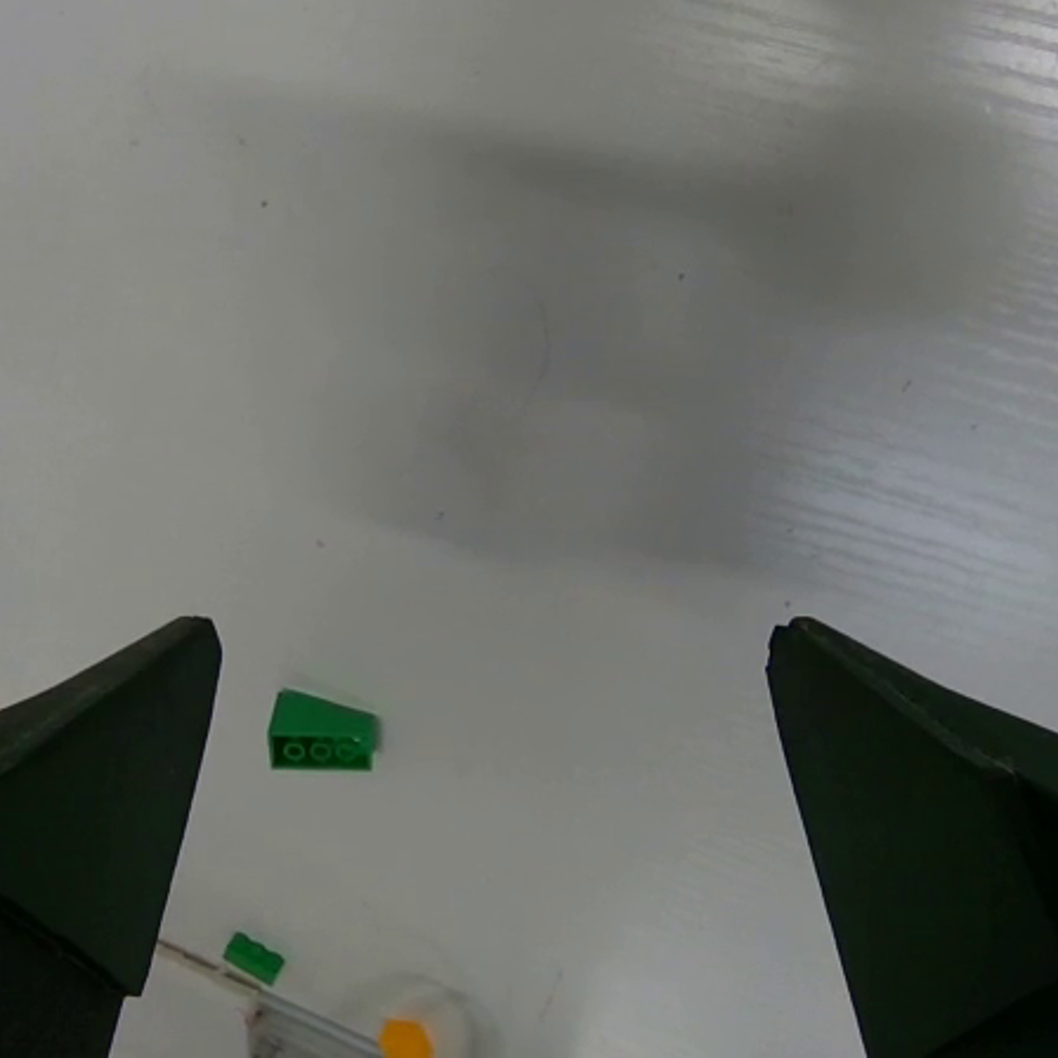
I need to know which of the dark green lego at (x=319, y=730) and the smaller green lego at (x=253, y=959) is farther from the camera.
The smaller green lego

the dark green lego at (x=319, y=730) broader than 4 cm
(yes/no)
No

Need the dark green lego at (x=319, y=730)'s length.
About 3.3 cm

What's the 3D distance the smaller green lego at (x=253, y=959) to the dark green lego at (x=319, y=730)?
About 15.1 cm

